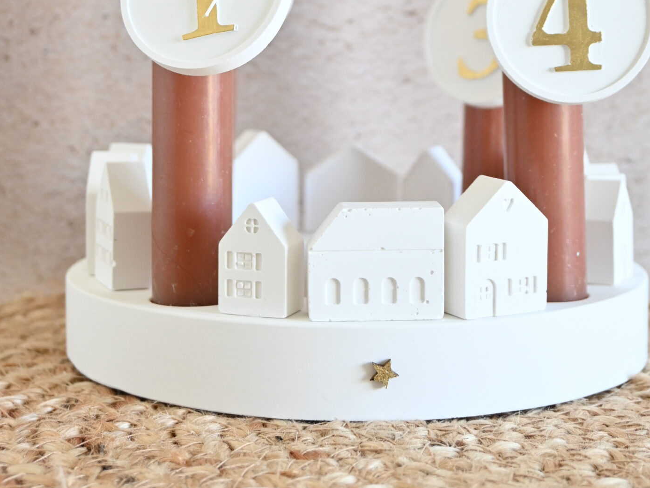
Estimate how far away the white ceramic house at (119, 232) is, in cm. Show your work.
Edges: (126, 157), (126, 290)
True size: about 4.2 cm
Apparent size = 290 - 157 = 133 px
Focal length: about 1560 px
Distance from the camera = focal length * true size / apparent size = 1560 * 4.2 / 133 = 49.3 cm
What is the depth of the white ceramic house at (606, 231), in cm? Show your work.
Edges: (607, 163), (610, 285)
True size: about 3.9 cm
Apparent size = sqrt((610 - 607)^2 + (285 - 163)^2) = 122 px
Distance from the camera = focal length * true size / apparent size = 1560 * 3.9 / 122 = 49.9 cm
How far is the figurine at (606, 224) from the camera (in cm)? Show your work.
Edges: (608, 163), (611, 285)
True size: about 3.9 cm
Apparent size = sqrt((611 - 608)^2 + (285 - 163)^2) = 122 px
Distance from the camera = focal length * true size / apparent size = 1560 * 3.9 / 122 = 49.9 cm
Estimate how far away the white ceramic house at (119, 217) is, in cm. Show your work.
Edges: (118, 143), (118, 289)
True size: about 4.9 cm
Apparent size = 289 - 143 = 146 px
Distance from the camera = focal length * true size / apparent size = 1560 * 4.9 / 146 = 52.4 cm
